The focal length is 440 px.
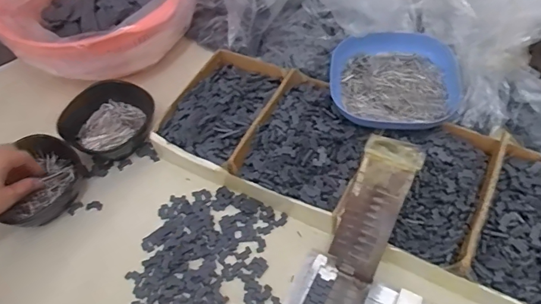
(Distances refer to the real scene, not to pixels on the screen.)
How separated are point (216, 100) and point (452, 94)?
0.28 m

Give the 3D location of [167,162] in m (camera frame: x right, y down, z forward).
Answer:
(-0.128, 0.013, 0.554)

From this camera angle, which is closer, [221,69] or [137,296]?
[137,296]

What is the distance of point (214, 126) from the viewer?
0.54 m

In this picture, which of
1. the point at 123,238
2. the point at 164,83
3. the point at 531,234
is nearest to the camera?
the point at 531,234

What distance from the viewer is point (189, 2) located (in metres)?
0.58

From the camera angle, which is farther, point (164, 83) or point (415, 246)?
point (164, 83)

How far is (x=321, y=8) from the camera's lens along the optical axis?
58.1cm

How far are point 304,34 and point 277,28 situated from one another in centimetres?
4.8

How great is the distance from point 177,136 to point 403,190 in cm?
26.3

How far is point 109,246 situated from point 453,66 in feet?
1.45

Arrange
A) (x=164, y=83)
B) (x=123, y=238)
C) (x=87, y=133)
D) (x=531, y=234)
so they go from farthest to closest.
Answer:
(x=164, y=83) > (x=87, y=133) > (x=123, y=238) > (x=531, y=234)

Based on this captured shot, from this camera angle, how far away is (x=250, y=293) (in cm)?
44.8

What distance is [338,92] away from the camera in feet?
1.72

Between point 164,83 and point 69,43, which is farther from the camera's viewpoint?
point 164,83

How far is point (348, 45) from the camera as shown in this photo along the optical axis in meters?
0.54

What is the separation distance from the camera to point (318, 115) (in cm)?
51.4

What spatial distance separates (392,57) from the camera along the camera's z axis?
0.55 m

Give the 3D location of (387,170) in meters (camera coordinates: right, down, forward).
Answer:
(0.113, 0.018, 0.429)

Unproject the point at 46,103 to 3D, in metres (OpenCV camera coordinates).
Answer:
(-0.358, -0.077, 0.710)

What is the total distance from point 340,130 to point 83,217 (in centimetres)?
31.2

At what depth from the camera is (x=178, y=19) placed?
1.871ft

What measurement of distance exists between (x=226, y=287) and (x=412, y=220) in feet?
0.66
